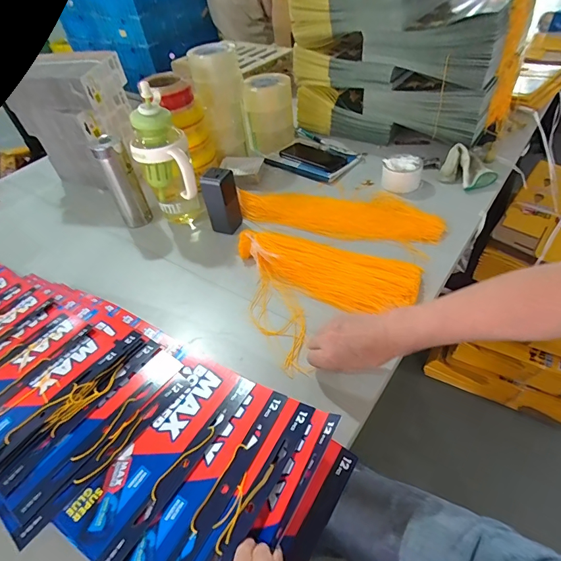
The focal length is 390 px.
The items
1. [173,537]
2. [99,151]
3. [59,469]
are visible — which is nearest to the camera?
[173,537]

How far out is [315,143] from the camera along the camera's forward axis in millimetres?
1019

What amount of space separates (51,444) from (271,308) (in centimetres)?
35.3

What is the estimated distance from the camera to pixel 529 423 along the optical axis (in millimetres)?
1181

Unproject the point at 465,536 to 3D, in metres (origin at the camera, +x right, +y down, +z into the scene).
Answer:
(0.228, 0.315, 0.476)

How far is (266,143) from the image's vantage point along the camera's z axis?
40.35 inches

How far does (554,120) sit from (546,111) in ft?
0.294

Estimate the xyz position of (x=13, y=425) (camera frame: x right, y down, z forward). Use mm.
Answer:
(-314, 170, 456)

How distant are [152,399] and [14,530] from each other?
17.6 centimetres

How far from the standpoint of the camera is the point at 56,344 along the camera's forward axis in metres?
0.547

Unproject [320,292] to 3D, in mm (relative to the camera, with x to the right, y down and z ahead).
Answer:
(67, 19, 651)

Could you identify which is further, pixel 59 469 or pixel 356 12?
pixel 356 12

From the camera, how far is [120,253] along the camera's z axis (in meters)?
0.796

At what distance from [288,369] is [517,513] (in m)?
1.016

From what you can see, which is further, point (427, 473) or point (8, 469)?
point (427, 473)

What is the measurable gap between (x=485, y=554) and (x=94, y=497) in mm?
445

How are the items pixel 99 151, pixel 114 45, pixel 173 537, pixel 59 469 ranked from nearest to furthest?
pixel 173 537, pixel 59 469, pixel 99 151, pixel 114 45

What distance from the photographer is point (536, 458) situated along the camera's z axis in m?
1.136

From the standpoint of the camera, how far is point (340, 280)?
0.648 meters

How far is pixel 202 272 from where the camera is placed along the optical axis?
2.395ft

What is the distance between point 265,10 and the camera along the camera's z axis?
1803mm

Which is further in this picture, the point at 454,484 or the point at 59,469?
the point at 454,484

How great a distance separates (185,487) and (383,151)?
2.787ft
